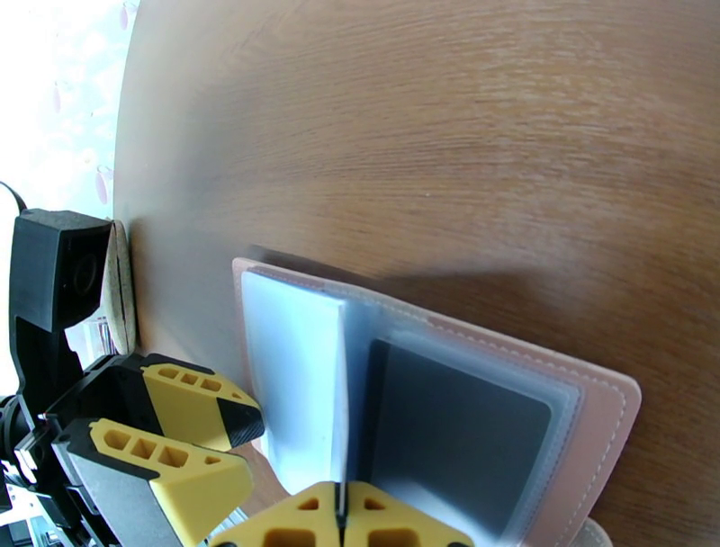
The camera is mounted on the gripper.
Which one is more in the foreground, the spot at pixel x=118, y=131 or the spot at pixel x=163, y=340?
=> spot at pixel x=163, y=340
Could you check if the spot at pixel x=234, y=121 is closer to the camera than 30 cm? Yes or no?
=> Yes.
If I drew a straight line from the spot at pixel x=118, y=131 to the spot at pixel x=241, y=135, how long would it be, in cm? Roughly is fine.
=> 40
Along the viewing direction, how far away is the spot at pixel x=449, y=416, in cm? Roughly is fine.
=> 9
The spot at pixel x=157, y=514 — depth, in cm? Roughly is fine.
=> 9
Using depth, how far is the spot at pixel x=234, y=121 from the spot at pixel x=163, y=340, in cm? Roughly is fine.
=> 22
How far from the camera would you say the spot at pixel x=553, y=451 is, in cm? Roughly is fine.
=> 7
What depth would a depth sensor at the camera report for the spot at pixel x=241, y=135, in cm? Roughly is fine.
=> 16
